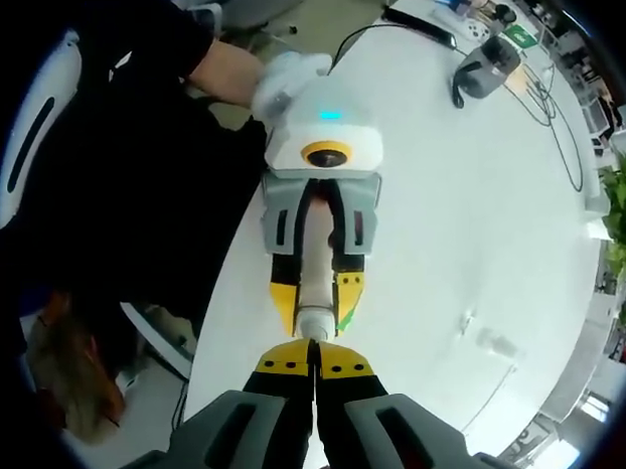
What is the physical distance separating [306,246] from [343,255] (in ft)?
0.290

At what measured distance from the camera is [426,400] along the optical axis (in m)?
0.236

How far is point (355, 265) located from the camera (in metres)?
0.156

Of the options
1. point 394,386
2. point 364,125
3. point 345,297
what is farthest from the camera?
point 394,386

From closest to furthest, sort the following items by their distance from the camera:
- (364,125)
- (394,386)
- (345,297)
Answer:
1. (364,125)
2. (345,297)
3. (394,386)

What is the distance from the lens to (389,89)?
243 mm

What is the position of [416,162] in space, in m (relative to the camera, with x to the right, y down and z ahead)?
(0.132, -0.094, 0.242)

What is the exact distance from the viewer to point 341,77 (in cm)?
24.4

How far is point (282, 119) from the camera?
0.317 ft

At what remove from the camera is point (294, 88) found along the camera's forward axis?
0.099 meters

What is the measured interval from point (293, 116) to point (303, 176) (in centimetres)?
6.0

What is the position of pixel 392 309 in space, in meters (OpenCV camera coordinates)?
(0.097, 0.092, 0.239)

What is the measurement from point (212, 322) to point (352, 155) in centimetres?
25.4

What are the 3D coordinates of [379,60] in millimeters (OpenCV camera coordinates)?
(103, -279, 244)

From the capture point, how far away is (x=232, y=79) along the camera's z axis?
0.715ft

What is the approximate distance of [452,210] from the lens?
0.789ft

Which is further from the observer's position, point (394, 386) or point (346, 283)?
point (394, 386)

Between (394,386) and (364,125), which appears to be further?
(394,386)

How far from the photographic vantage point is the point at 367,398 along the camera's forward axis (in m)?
0.058

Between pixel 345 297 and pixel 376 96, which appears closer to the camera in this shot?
pixel 345 297

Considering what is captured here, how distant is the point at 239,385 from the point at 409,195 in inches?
13.68

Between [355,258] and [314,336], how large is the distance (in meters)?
0.065

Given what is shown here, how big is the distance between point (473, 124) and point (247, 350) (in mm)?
482
